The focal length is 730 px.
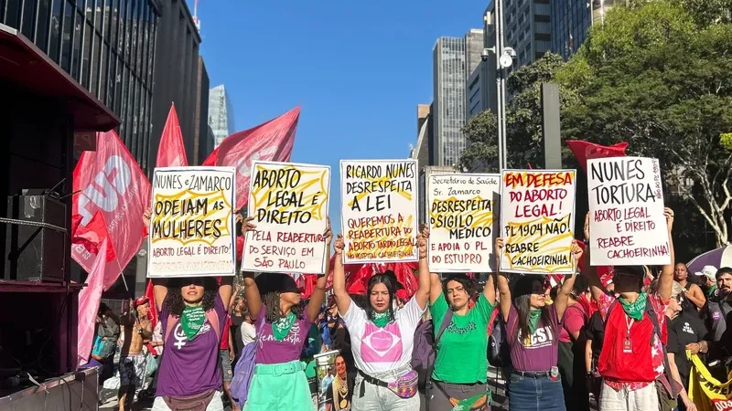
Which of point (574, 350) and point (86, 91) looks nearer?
point (86, 91)

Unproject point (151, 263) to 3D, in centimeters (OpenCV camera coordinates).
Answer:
(-171, 46, 580)

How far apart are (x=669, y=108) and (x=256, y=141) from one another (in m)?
17.2

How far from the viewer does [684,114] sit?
75.1 feet

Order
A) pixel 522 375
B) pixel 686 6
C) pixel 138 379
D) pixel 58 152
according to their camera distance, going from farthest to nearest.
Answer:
1. pixel 686 6
2. pixel 138 379
3. pixel 58 152
4. pixel 522 375

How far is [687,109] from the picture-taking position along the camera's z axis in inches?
901

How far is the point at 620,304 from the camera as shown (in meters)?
5.80

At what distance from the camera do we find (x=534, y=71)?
31.1m

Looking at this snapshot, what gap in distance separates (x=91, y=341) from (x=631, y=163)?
542 cm

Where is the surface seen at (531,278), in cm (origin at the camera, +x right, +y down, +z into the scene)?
(139, 61, 612)

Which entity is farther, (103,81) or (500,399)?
(103,81)

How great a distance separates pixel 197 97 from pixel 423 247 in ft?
208

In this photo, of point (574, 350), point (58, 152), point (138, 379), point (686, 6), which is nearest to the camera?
point (58, 152)

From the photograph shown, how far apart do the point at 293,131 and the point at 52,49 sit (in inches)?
557

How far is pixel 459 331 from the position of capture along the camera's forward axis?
18.6 ft

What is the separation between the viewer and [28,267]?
6199 millimetres

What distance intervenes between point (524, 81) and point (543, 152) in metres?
23.6

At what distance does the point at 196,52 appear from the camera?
5794 centimetres

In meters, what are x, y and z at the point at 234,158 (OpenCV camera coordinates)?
(-1.89, -0.68, 10.49)

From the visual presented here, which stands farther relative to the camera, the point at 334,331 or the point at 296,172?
the point at 334,331

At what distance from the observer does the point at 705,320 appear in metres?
8.47

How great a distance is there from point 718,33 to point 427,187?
2009 cm

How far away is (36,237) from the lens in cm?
624
